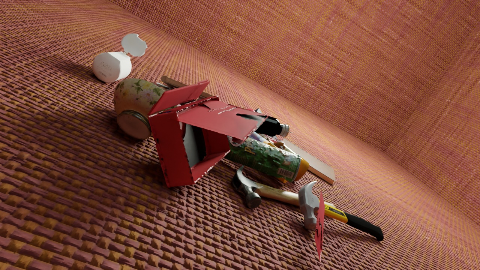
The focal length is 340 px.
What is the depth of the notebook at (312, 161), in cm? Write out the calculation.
Edge pixels: (282, 141), (334, 175)
Real size parallel to the image plane: about 23.0 cm
Size in the image = sqrt((334 - 282)^2 + (175 - 141)^2) = 62 px
Distance from the camera = focal length * real size / size in the image = 340 * 23.0 / 62 = 126.1 cm
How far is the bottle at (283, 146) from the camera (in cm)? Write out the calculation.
Edge pixels: (263, 135), (307, 170)
Real size parallel to the image plane: about 16.3 cm
Size in the image = sqrt((307 - 263)^2 + (170 - 135)^2) = 56 px
Distance from the camera = focal length * real size / size in the image = 340 * 16.3 / 56 = 99.0 cm
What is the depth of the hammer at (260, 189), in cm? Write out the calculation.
Edge pixels: (235, 172), (299, 205)
Real size parallel to the image plane: about 17.1 cm
Size in the image = sqrt((299 - 235)^2 + (205 - 172)^2) = 72 px
Distance from the camera = focal length * real size / size in the image = 340 * 17.1 / 72 = 80.8 cm
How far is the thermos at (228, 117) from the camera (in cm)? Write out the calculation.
Edge pixels: (207, 113), (257, 128)
Real size parallel to the image plane: about 16.7 cm
Size in the image = sqrt((257 - 207)^2 + (128 - 113)^2) = 52 px
Distance from the camera = focal length * real size / size in the image = 340 * 16.7 / 52 = 109.2 cm
